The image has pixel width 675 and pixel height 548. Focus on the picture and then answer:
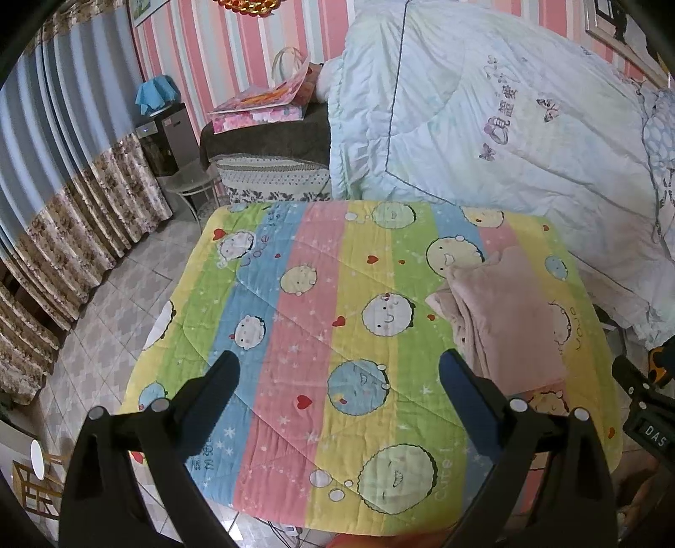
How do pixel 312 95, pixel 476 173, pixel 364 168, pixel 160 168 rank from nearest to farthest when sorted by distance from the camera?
pixel 476 173
pixel 364 168
pixel 312 95
pixel 160 168

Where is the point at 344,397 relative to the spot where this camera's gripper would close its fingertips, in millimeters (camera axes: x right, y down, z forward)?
(10, 152, 240)

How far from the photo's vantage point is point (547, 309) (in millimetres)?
386

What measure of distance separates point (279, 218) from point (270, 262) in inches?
6.17

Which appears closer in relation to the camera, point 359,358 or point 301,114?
point 359,358

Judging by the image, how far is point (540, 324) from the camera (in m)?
0.37

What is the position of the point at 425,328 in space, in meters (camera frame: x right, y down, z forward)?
(0.154, 0.091, 0.434)

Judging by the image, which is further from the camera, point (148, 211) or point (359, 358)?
point (148, 211)

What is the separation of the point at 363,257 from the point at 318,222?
163 mm

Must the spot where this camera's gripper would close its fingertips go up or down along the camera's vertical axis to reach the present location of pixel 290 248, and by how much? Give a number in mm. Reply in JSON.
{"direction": "up", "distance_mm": 99}

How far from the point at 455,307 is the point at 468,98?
1.881ft

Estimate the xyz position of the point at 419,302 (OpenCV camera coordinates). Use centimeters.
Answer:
(15.4, 4.9, 47.1)

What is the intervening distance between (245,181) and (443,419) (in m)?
1.30

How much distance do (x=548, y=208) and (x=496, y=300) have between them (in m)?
0.50

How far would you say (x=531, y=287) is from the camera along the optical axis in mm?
435

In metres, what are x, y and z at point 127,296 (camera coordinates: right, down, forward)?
(-1.619, 0.153, 1.507)

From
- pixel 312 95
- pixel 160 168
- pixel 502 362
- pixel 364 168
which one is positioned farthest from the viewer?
pixel 160 168

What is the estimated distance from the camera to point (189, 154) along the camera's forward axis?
1.67 metres

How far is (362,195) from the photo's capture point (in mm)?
901

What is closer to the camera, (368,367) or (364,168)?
(368,367)

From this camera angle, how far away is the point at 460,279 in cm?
43.4

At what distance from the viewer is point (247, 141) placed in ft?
3.27

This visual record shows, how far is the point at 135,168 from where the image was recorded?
1.53 meters

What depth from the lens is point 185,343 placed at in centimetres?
44.2

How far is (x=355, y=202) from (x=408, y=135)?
26.9 centimetres

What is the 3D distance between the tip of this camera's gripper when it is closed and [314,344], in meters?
0.32

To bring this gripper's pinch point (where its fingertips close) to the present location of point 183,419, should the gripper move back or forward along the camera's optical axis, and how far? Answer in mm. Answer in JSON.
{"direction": "back", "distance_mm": 68}
